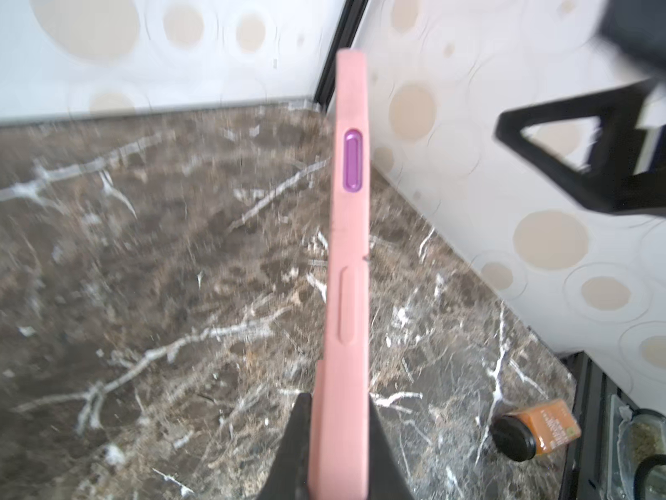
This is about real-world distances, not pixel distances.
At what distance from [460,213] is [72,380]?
23.91 inches

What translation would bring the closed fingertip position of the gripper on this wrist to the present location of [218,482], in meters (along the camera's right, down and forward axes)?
(-0.091, 0.124, 0.131)

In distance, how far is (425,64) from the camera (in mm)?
520

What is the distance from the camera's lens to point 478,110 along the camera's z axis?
19.23 inches

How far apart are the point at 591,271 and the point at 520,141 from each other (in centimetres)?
43.5

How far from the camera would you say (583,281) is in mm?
472

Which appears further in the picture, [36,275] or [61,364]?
[36,275]

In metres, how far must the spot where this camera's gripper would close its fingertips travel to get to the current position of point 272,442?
0.202

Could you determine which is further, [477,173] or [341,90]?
[477,173]

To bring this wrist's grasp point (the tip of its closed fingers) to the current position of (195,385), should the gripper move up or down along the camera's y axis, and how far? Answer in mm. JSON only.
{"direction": "down", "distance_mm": 64}

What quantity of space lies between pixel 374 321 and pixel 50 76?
0.504m

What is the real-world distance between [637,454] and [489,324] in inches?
9.69

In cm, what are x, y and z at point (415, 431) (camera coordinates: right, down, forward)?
(9.1, 18.7, 30.9)

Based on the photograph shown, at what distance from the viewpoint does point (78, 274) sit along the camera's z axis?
266 millimetres

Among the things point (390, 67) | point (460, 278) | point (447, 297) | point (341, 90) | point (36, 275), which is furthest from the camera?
point (390, 67)

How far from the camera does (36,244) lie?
0.873ft

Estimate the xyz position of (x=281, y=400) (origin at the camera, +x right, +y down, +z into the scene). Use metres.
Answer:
(-0.051, 0.138, 0.274)

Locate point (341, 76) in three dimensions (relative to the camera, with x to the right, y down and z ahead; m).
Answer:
(0.003, -0.055, 0.096)

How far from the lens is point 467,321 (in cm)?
43.5

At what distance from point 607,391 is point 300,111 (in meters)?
0.734

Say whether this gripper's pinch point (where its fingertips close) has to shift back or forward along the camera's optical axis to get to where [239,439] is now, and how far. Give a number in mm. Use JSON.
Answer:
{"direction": "forward", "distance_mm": 151}

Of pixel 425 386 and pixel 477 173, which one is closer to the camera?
pixel 425 386

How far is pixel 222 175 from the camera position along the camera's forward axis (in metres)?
0.405

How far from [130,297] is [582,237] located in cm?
63.1

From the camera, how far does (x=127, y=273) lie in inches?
11.17

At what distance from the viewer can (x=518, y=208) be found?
49.9cm

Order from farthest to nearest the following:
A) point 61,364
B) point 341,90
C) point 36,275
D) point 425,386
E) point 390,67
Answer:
point 390,67
point 425,386
point 36,275
point 61,364
point 341,90
